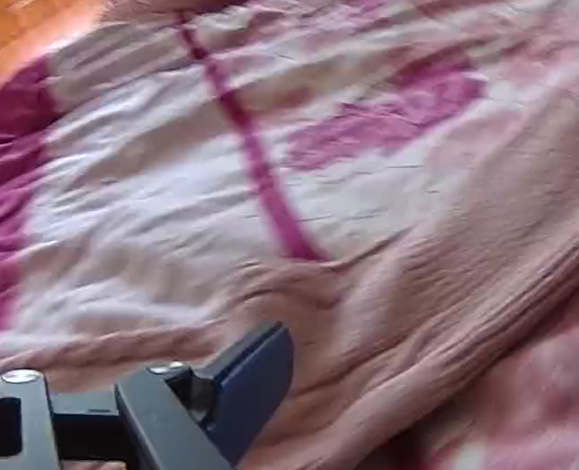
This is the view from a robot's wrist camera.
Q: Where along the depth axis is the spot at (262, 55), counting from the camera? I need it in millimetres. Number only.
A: 573
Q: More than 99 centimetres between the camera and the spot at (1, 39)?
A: yes
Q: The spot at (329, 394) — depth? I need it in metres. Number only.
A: 0.219
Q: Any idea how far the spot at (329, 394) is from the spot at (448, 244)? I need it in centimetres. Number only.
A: 6.6
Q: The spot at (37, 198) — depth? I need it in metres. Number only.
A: 0.614
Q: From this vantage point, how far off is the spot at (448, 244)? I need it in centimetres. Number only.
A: 23.0
